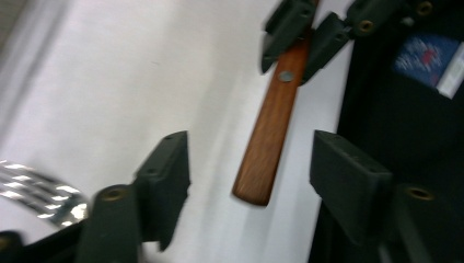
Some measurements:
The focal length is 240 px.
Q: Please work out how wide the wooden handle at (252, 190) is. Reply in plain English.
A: 13 mm
